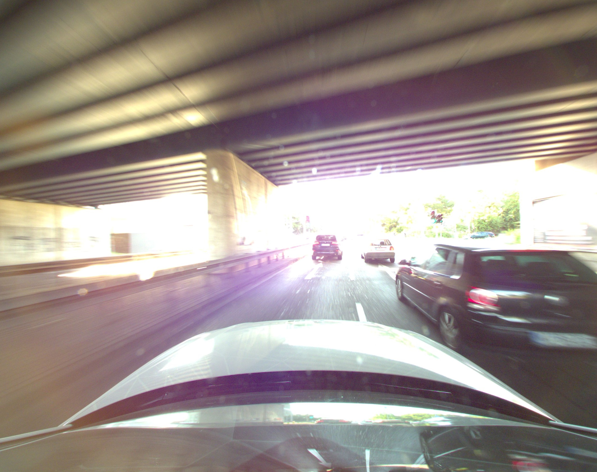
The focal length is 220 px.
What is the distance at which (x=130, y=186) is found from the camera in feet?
50.0

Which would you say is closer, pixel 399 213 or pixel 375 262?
pixel 375 262

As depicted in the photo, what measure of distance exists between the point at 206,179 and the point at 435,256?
814 centimetres

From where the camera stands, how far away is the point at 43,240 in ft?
59.4

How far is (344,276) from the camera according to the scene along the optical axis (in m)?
8.32

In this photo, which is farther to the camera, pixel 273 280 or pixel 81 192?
pixel 81 192

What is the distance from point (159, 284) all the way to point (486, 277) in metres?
5.05

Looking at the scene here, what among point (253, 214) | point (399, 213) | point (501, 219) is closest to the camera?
point (253, 214)

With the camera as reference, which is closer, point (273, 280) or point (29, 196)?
point (273, 280)

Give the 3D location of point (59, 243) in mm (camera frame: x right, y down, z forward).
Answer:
(-20874, 722, 19175)

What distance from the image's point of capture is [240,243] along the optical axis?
9.35 metres

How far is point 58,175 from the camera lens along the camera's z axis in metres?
13.1

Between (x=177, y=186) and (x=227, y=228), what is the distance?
9312mm

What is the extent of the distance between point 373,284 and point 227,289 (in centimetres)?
438

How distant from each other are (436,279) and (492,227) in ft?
201

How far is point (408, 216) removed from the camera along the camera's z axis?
64053mm

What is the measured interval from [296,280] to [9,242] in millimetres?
22837

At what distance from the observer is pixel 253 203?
10950mm

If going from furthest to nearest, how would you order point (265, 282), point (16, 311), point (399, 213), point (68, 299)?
point (399, 213) → point (265, 282) → point (68, 299) → point (16, 311)

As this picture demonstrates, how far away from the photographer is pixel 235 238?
901 centimetres

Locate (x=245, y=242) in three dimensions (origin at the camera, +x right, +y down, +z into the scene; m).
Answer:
(-2.51, 0.34, 9.82)

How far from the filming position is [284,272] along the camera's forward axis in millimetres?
9383

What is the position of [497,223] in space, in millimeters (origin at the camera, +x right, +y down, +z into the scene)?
(43130, -2439, 49508)
